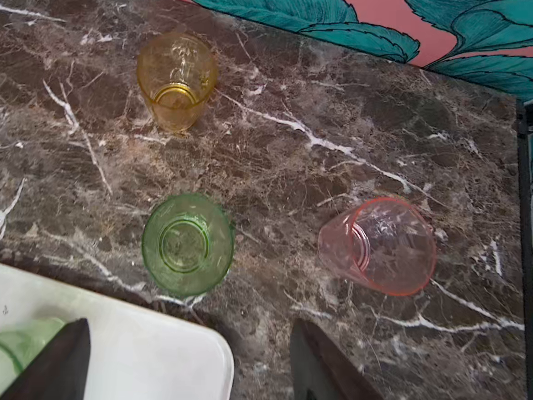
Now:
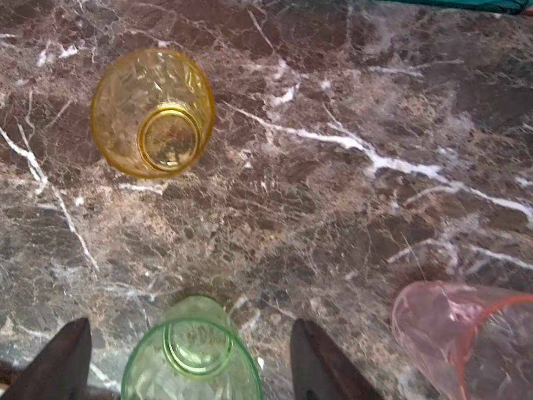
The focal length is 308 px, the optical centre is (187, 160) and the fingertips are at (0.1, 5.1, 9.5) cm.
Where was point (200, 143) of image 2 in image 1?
[196, 113]
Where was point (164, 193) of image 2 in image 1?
[167, 144]
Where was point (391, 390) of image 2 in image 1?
[315, 292]
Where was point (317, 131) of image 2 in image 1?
[276, 116]
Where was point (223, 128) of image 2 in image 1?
[213, 105]
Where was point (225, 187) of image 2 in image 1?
[211, 145]
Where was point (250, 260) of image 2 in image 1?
[225, 196]
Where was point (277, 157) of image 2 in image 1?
[248, 129]
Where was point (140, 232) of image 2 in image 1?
[147, 169]
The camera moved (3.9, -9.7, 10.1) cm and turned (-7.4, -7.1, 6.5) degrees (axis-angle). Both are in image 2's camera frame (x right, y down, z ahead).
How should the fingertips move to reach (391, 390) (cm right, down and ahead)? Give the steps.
Same point in image 1: (315, 292)
Lens distortion: small
Without the rotation = (315, 292) rotated by (7.4, 7.1, -6.5) degrees = (368, 236)
Parallax in y = 236 − 390 = -154 px
Pixels from centre = 236 − 160 = 76 px
Depth = (focal length × move down − pixels from centre × move ahead) / parallax = (308 × (-9.7) − 76 × 10.1) / (-154) = (-2987.6 − 767.6) / (-154) = -3755.2 / (-154) = 24.4 cm
Right of the camera ≈ 16.3 cm
Down from the camera ≈ 17.0 cm
Offset = (right, down, depth) − fingertips = (16.3, 17.0, 24.4) − (0.1, 5.1, 9.5) = (16.2, 11.9, 14.9) cm
Between the fingers? no
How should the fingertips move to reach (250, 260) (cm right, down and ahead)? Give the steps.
Same point in image 1: (225, 196)
Lens distortion: small
Without the rotation = (225, 196) rotated by (7.4, 7.1, -6.5) degrees = (266, 150)
Parallax in y = 150 − 260 = -110 px
Pixels from centre = 150 − 160 = -10 px
Depth = (focal length × move down − pixels from centre × move ahead) / parallax = (308 × (-9.7) − (-10) × 10.1) / (-110) = (-2987.6 − (-101)) / (-110) = -2886.6 / (-110) = 26.2 cm
Right of the camera ≈ 5.4 cm
Down from the camera ≈ 7.9 cm
Offset = (right, down, depth) − fingertips = (5.4, 7.9, 26.2) − (0.1, 5.1, 9.5) = (5.3, 2.8, 16.7) cm
Between the fingers? no
